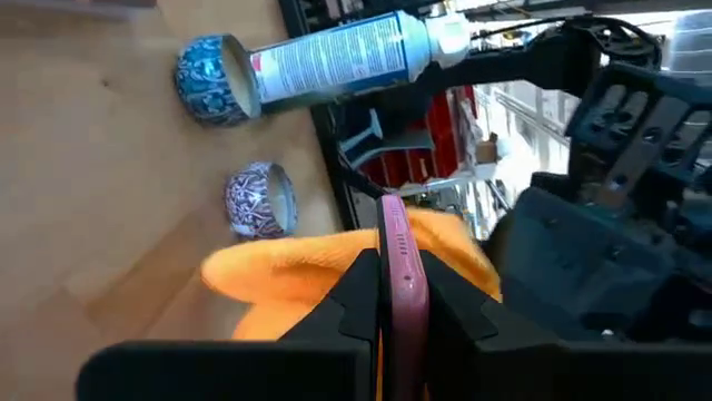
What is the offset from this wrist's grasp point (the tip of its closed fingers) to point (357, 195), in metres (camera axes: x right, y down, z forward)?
(-0.011, -0.034, 0.584)

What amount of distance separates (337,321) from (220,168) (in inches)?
9.46

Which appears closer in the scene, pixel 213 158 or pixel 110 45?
pixel 110 45

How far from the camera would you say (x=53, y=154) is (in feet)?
0.47

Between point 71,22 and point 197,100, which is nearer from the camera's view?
point 71,22

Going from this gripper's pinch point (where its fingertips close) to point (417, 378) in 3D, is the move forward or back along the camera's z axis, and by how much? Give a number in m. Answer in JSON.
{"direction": "back", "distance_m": 0.031}

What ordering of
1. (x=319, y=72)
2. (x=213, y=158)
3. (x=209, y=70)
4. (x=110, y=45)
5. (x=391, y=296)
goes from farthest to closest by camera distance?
(x=319, y=72) > (x=213, y=158) > (x=209, y=70) > (x=110, y=45) > (x=391, y=296)

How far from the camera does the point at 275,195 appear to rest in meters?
0.28

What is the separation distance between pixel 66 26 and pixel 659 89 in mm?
245

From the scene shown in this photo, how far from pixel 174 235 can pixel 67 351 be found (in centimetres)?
8.2

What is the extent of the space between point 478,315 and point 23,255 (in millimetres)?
152

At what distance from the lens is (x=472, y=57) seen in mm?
506

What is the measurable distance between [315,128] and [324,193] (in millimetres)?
113

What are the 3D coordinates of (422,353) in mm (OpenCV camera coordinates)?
(14, 32, 77)

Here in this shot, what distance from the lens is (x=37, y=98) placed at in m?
0.14

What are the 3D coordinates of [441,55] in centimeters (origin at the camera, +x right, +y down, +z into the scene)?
(7.8, -13.9, 33.7)

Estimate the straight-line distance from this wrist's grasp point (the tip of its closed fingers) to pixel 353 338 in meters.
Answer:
0.05

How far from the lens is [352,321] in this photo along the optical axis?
6.4 cm

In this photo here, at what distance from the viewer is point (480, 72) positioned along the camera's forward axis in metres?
0.51

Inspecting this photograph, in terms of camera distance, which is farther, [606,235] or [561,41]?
[561,41]

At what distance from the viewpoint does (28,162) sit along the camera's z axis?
0.434ft

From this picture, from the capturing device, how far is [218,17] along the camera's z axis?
1.041ft

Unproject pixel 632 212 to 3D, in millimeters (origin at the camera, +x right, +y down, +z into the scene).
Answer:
(112, 4, 146)

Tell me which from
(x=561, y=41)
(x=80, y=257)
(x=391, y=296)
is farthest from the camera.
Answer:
(x=561, y=41)

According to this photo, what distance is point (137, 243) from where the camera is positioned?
0.586 feet

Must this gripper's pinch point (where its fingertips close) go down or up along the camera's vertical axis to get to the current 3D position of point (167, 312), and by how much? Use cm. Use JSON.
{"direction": "down", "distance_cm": 3.9}

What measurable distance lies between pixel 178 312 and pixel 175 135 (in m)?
0.11
